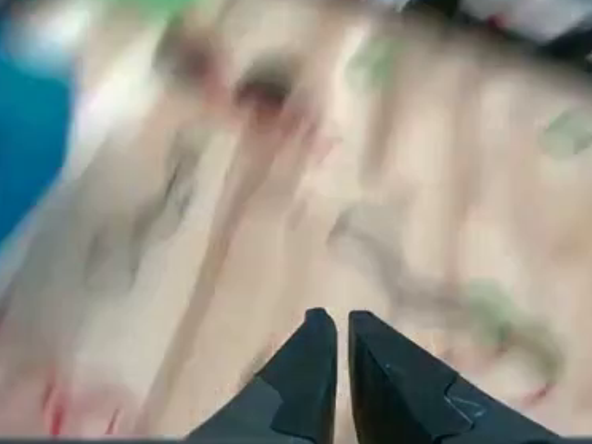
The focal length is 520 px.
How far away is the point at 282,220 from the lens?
14.31 inches

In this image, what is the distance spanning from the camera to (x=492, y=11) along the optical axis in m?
0.597

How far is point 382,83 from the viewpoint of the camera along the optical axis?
49.5 cm

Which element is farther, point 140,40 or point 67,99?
point 140,40

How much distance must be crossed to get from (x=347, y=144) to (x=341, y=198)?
0.200ft

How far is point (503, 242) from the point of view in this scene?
0.404 meters

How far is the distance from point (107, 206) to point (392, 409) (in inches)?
11.80

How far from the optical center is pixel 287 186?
384 mm

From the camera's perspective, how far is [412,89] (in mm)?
502

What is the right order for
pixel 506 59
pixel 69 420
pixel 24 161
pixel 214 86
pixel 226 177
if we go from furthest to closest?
pixel 506 59
pixel 214 86
pixel 226 177
pixel 24 161
pixel 69 420

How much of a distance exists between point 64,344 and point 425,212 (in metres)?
0.271

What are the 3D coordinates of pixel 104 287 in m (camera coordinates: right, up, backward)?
(-0.113, -0.038, -0.300)

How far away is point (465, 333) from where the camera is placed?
0.343 m

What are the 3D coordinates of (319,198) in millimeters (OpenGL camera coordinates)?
(17, 17, -385)

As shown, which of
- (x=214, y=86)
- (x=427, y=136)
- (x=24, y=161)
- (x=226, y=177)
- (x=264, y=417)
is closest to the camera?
(x=264, y=417)

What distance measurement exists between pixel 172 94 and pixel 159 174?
86 mm

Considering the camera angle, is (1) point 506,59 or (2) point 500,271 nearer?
(2) point 500,271

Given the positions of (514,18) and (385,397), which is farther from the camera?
(514,18)

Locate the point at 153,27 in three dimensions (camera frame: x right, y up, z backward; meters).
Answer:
(-0.126, 0.171, -0.461)

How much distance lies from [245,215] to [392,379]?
292 millimetres

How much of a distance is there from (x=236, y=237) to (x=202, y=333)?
73 millimetres

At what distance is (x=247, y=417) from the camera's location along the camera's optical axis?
61 millimetres

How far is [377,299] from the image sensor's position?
34.2cm
